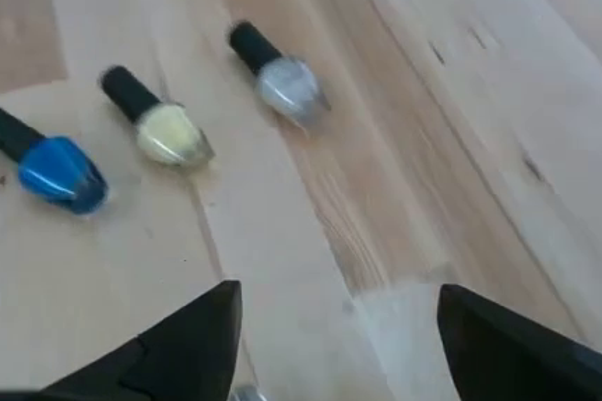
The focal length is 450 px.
In the camera view, does sliding the nail polish bottle at (60, 175) toward the dark cap at (249, 42) mean moving it left or right?
Answer:
Right
Which way, rightward or leftward in the camera's view, must the dark cap at (249, 42) be slid to knock into the nail polish bottle at (60, 175)?
Answer:
Leftward
